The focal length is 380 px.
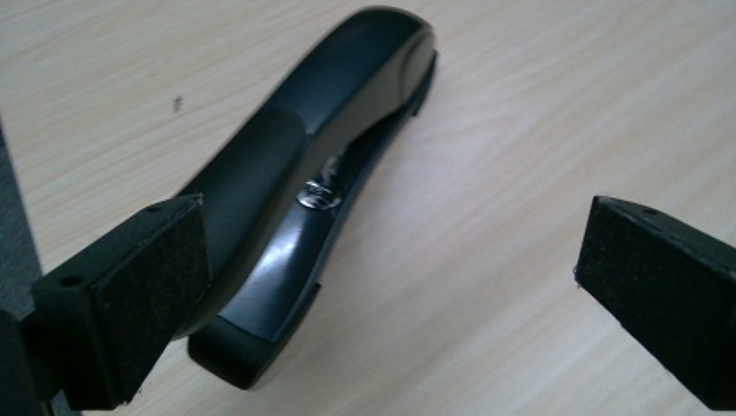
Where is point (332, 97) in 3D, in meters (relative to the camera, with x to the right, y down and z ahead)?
(-0.015, -0.045, 0.155)

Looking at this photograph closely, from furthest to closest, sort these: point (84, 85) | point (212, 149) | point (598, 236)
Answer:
point (84, 85), point (212, 149), point (598, 236)

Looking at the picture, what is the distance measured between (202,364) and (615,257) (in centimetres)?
18.5

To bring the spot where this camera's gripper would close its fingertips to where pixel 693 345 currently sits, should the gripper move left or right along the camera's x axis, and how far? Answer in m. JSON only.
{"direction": "right", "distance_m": 0.047}

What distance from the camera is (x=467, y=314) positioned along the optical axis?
201mm

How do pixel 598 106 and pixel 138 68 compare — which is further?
pixel 138 68

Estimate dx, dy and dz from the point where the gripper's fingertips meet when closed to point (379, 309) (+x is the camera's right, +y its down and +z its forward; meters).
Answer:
(-0.004, 0.053, 0.092)

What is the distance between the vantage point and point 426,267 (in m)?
0.212

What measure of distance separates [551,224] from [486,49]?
145 millimetres

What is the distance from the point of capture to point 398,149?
247 mm

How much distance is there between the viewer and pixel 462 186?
0.767 ft

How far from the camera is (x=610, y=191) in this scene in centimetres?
23.0

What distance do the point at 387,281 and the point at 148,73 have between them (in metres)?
0.238

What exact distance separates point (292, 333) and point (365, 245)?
2.46 inches

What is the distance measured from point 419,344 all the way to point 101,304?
164 millimetres

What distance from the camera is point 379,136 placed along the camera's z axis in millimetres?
230

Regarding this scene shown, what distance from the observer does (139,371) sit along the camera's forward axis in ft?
0.213

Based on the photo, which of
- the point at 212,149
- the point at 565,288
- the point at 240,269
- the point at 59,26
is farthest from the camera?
the point at 59,26

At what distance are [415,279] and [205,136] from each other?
0.170 metres

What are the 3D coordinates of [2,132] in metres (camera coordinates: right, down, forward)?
(-0.257, -0.053, 0.264)

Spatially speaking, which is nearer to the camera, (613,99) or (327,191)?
(327,191)

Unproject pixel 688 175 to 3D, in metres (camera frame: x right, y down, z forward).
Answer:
(0.200, -0.020, 0.233)

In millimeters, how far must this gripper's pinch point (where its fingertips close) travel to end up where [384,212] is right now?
116

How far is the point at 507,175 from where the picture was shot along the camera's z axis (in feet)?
0.775

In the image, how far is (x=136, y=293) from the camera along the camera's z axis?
0.210 feet

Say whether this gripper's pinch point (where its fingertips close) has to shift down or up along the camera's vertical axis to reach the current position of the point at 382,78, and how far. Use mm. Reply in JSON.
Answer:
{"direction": "up", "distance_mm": 64}

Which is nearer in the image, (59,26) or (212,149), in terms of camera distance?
(212,149)
